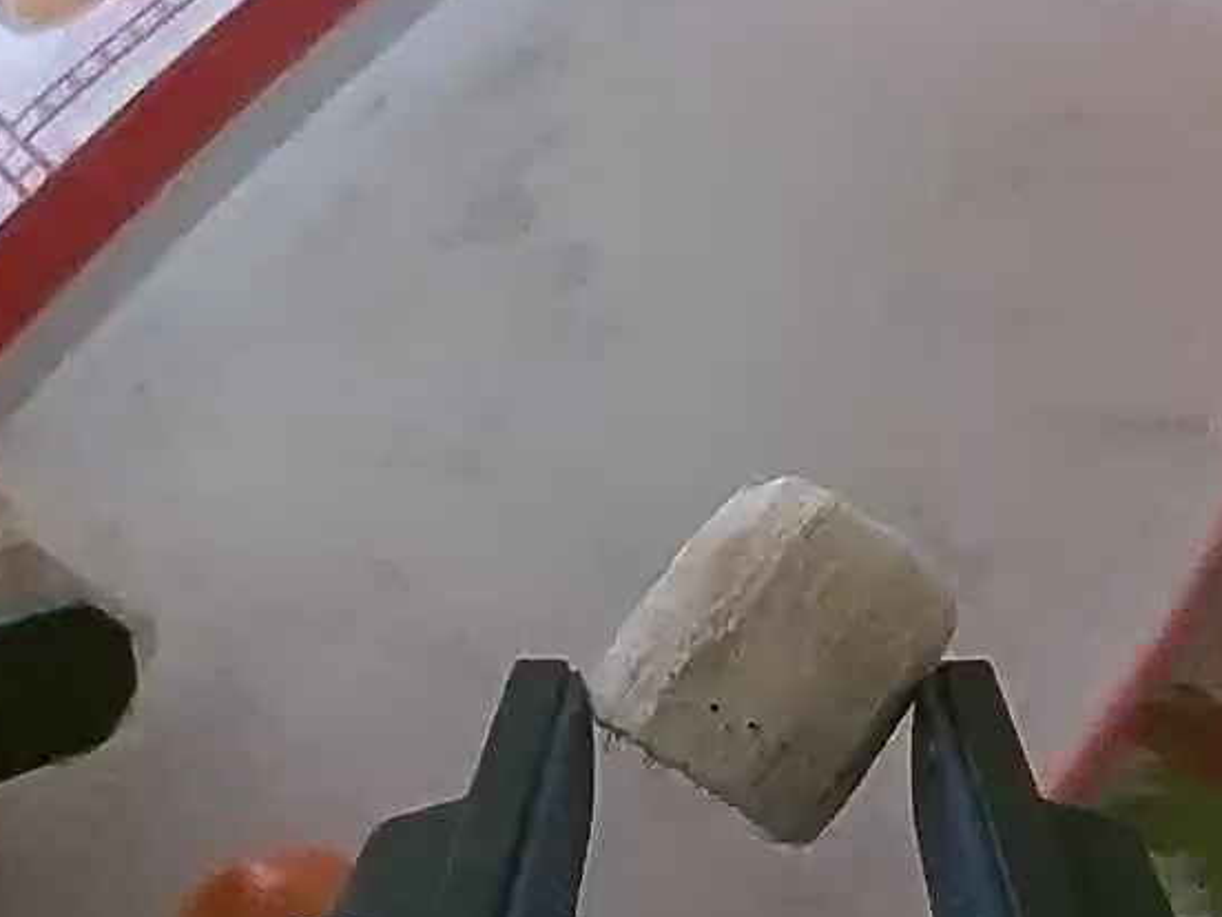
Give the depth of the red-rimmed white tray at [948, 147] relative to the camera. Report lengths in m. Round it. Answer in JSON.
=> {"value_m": 0.23}
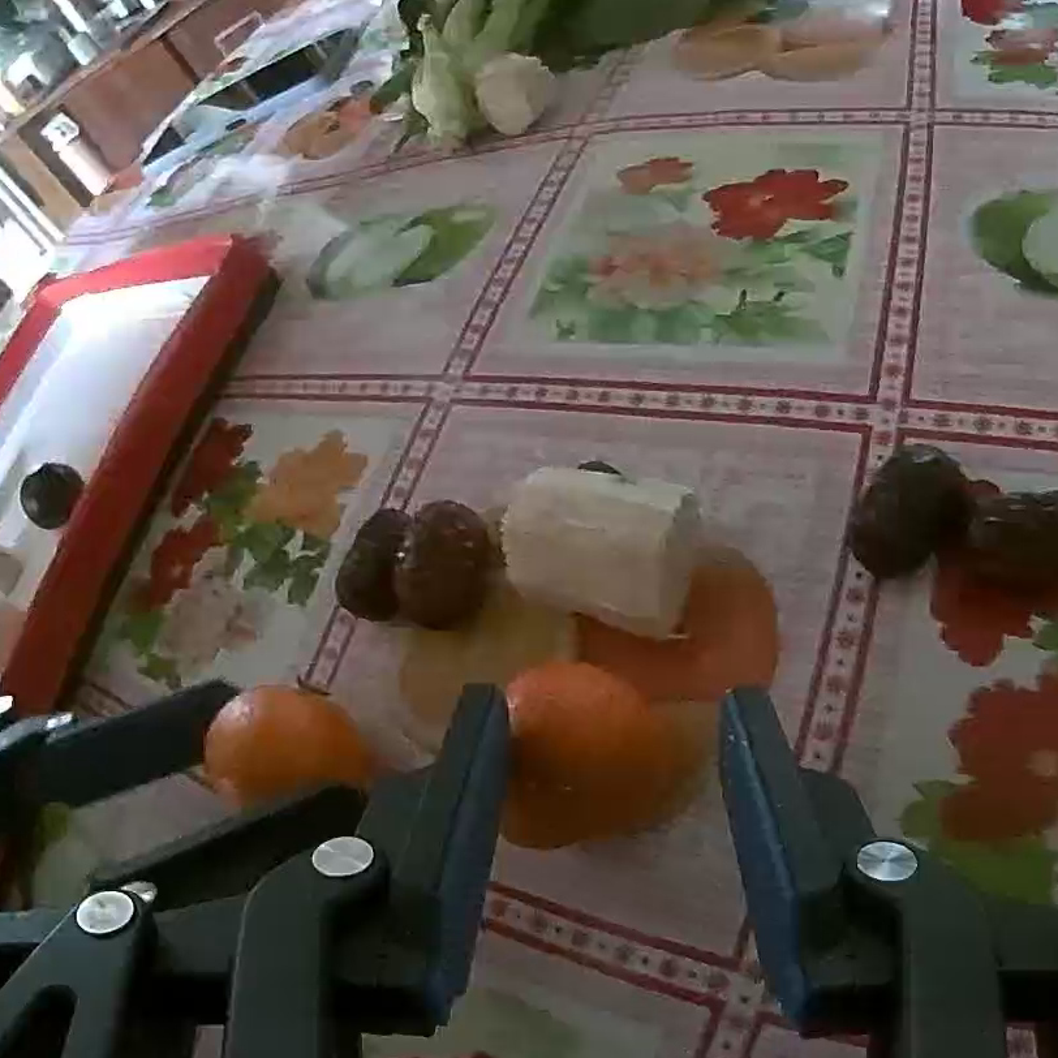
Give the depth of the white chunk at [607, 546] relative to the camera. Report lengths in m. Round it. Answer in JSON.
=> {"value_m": 0.15}
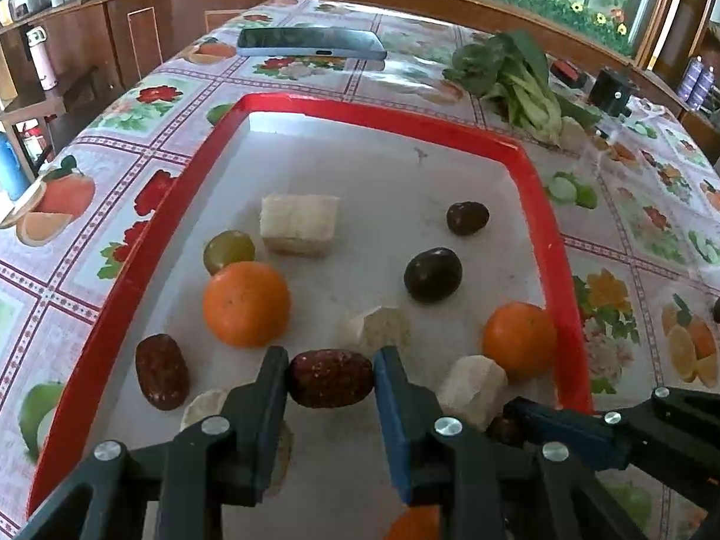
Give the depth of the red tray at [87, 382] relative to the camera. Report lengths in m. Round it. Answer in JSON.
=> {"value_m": 0.11}
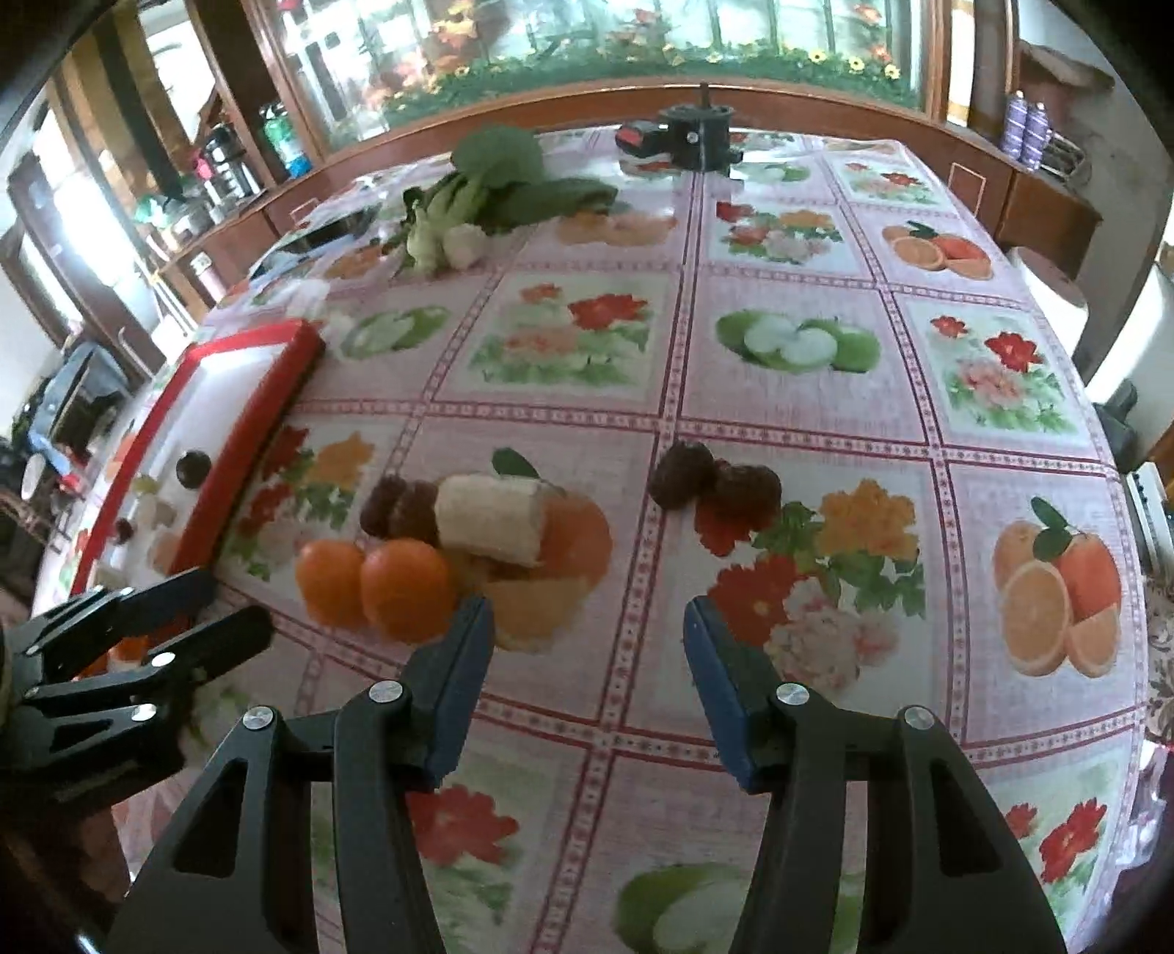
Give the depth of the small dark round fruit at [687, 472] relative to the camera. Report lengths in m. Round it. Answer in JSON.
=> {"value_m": 0.15}
